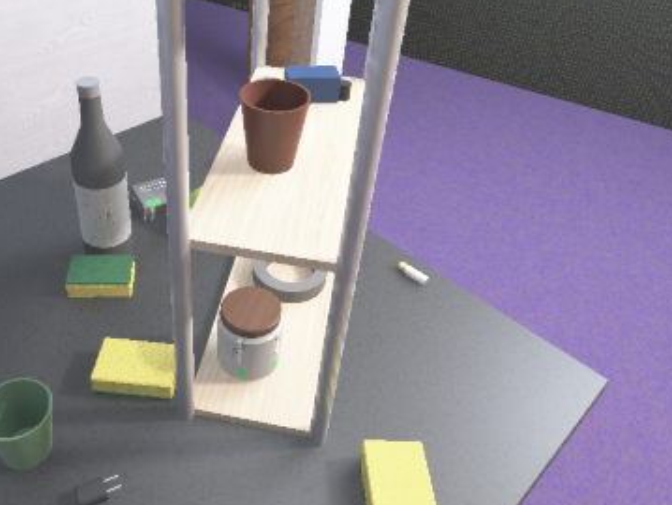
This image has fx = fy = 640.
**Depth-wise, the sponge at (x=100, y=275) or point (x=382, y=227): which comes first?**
The sponge at (x=100, y=275)

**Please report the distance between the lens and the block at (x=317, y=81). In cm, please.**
81.3 cm

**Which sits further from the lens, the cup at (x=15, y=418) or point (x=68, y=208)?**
Point (x=68, y=208)

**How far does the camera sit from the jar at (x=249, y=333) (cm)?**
77.3 cm

